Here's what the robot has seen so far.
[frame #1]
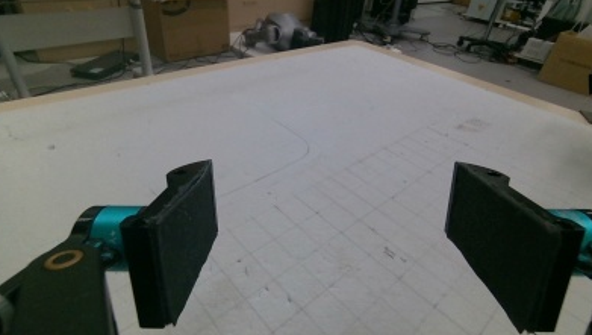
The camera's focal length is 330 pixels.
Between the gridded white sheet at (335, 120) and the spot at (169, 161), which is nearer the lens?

The spot at (169, 161).

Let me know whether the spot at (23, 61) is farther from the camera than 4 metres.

Nope.

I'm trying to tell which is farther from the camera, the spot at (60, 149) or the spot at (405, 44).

The spot at (405, 44).

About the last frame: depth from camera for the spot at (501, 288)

About 0.077 metres.

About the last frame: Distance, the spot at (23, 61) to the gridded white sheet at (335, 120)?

About 2.496 metres.

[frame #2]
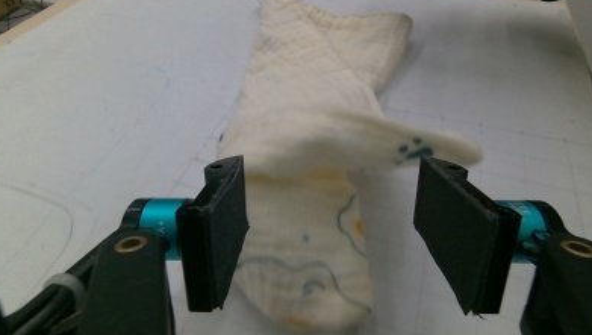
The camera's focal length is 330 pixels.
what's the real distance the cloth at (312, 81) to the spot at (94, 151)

About 0.152 metres.

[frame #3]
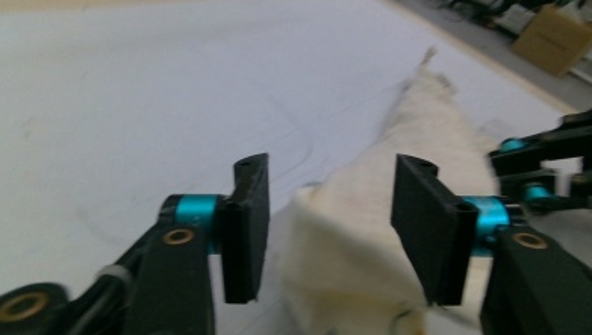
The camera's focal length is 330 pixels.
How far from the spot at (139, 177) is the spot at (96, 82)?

About 0.089 metres.

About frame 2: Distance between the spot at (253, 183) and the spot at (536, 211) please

About 0.104 metres.

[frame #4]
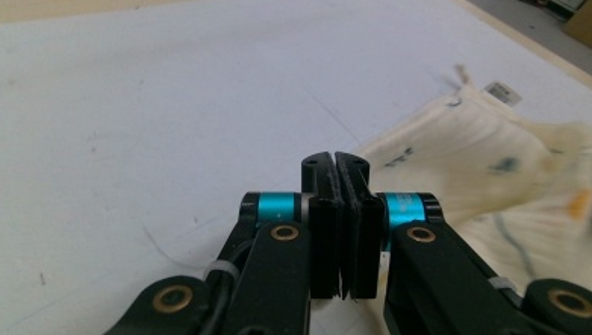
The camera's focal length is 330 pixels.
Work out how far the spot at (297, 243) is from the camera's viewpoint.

About 0.070 metres.

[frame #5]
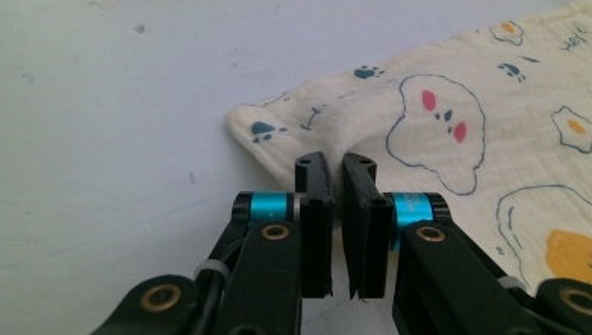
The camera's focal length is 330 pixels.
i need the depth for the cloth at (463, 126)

About 0.165 metres.

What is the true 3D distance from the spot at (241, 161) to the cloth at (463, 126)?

About 0.113 metres.

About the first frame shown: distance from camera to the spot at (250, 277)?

About 0.188 metres.

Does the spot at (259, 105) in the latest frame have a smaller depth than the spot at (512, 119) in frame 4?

Yep.

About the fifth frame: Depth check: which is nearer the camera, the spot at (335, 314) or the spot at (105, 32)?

The spot at (335, 314).

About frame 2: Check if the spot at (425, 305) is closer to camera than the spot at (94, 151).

Yep.

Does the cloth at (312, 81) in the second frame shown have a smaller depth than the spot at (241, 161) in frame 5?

Nope.

